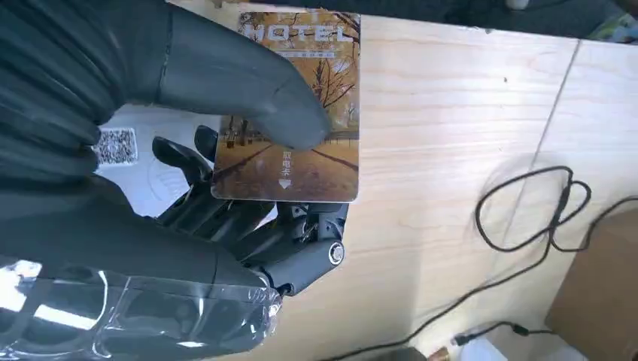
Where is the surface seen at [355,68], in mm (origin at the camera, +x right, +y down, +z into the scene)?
(14, -44, 124)

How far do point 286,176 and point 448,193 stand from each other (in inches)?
10.55

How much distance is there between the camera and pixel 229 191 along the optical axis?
0.122 metres

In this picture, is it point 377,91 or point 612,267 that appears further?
point 612,267

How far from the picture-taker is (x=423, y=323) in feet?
1.519

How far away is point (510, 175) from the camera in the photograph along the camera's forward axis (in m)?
0.367

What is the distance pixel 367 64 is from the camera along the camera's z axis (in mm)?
243

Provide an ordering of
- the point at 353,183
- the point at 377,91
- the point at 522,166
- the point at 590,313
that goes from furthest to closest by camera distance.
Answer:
the point at 590,313, the point at 522,166, the point at 377,91, the point at 353,183

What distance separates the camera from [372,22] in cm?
23.0

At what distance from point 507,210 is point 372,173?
0.700 ft

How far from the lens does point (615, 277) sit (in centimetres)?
46.6

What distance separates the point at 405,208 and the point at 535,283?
35.1 centimetres

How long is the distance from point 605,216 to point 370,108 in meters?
0.481

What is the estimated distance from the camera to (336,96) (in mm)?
123

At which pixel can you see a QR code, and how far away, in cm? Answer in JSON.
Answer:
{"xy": [116, 147], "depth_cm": 23.4}

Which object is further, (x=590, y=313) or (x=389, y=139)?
(x=590, y=313)

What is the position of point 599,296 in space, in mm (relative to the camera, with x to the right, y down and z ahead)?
(426, 174, 491)

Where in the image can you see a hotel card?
[327,68]

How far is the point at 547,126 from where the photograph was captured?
1.150 ft
